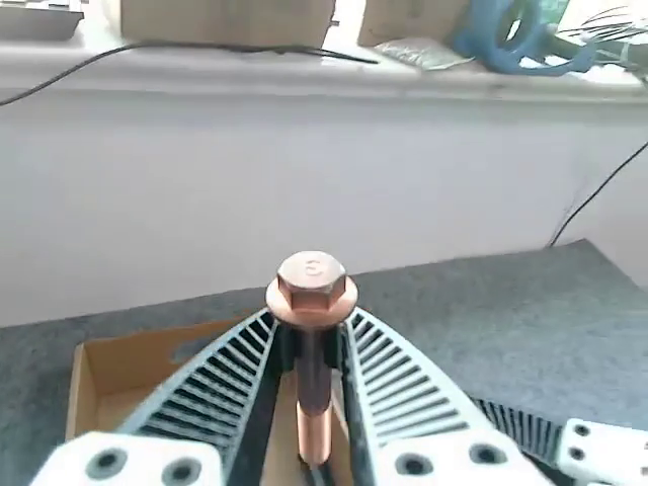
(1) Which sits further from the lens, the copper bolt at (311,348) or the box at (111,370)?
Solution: box
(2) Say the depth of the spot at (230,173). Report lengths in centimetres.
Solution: 43.5
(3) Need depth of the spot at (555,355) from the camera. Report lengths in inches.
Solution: 19.9
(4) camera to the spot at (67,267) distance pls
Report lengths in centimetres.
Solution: 43.6
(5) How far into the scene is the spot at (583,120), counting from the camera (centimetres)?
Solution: 55.7
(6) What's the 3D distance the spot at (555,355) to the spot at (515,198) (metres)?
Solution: 0.204
